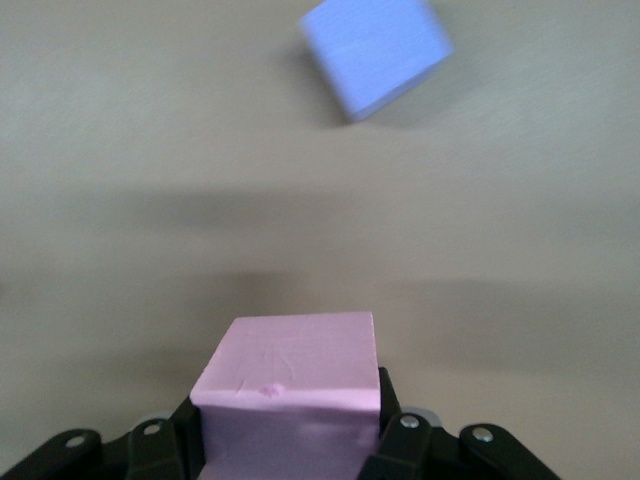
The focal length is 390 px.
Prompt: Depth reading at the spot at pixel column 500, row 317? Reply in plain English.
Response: From the viewpoint of this photo, the spot at pixel column 500, row 317 is 0.289 m away.

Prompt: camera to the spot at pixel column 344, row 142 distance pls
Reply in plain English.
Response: Looking through the camera, the spot at pixel column 344, row 142 is about 0.273 m away.

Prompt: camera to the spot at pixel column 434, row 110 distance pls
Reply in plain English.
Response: The camera depth at the spot at pixel column 434, row 110 is 0.263 m.

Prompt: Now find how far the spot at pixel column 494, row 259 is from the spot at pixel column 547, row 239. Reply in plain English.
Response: The estimated distance from the spot at pixel column 494, row 259 to the spot at pixel column 547, row 239 is 0.039 m.

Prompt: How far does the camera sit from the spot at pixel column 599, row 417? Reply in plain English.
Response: In camera coordinates, the spot at pixel column 599, row 417 has a depth of 0.298 m.

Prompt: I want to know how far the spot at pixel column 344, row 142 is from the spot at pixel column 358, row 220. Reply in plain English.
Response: distance from the spot at pixel column 344, row 142 to the spot at pixel column 358, row 220 is roughly 0.057 m

